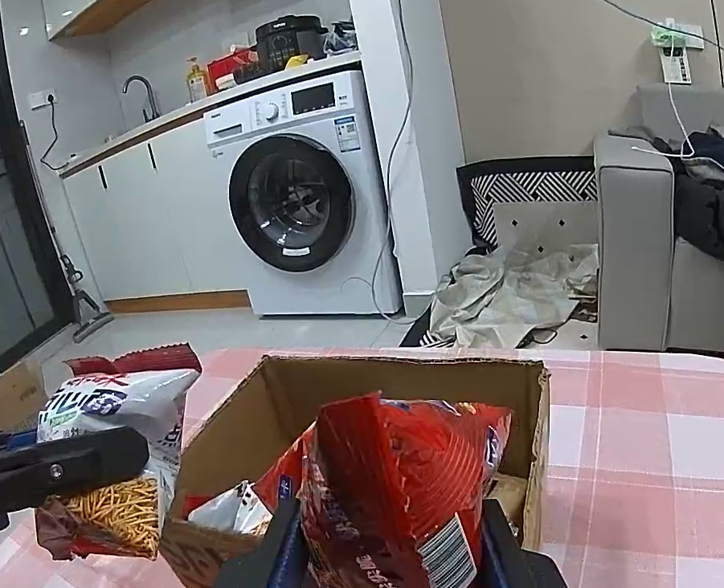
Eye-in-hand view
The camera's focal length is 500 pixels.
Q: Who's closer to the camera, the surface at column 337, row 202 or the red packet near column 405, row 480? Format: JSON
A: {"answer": "red packet near column 405, row 480"}
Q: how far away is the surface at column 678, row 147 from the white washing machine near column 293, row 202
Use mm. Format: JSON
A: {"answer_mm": 1498}
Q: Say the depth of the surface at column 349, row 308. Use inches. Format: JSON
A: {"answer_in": 76.5}
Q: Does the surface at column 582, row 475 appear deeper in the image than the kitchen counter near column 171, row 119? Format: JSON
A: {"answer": false}
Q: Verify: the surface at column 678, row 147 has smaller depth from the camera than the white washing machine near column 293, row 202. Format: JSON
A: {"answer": true}
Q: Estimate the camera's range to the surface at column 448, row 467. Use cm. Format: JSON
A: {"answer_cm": 9.1}
